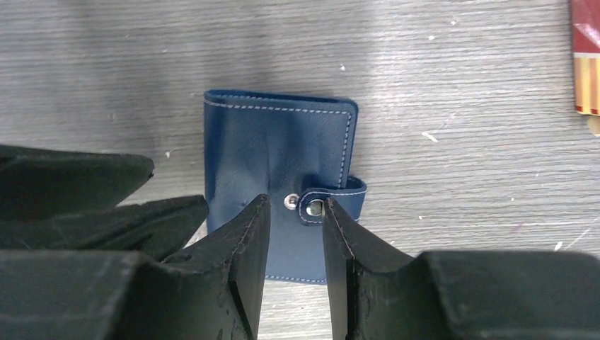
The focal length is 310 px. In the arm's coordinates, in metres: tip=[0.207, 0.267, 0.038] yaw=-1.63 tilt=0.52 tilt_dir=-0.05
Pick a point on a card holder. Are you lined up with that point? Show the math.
Card holder: at (280, 136)
Going straight down, the gripper lands at: (295, 200)
Error right in the picture ≈ -0.008 m
Error up in the picture ≈ 0.033 m
Picture right, in the arm's axes = (cos(yaw), sin(yaw)) = (cos(-1.63), sin(-1.63)) = (-0.059, -0.998)
Picture up, in the arm's axes = (-sin(yaw), cos(yaw)) = (0.998, -0.059)
Move = error right × picture right + error up × picture up = -0.008 × (-0.059, -0.998) + 0.033 × (0.998, -0.059) = (0.033, 0.006) m
Goal = tip + move = (0.207, 0.267) + (0.033, 0.006) = (0.240, 0.273) m
Distance to move = √(0.033² + 0.006²) = 0.034 m
Lined up (within 0.02 m)? 0.034 ≥ 0.02, so no
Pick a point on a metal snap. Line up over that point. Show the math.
Metal snap: at (290, 201)
Going straight down, the gripper lands at: (295, 200)
Error right in the picture ≈ -0.003 m
Error up in the picture ≈ -0.001 m
Picture right, in the arm's axes = (cos(yaw), sin(yaw)) = (cos(-1.63), sin(-1.63)) = (-0.059, -0.998)
Picture up, in the arm's axes = (-sin(yaw), cos(yaw)) = (0.998, -0.059)
Move = error right × picture right + error up × picture up = -0.003 × (-0.059, -0.998) + (-0.001) × (0.998, -0.059) = (-0.001, 0.003) m
Goal = tip + move = (0.207, 0.267) + (-0.001, 0.003) = (0.206, 0.270) m
Distance to move = √((-0.001)² + 0.003²) = 0.003 m
Lined up before moving (within 0.02 m)? 0.003 < 0.02, so yes
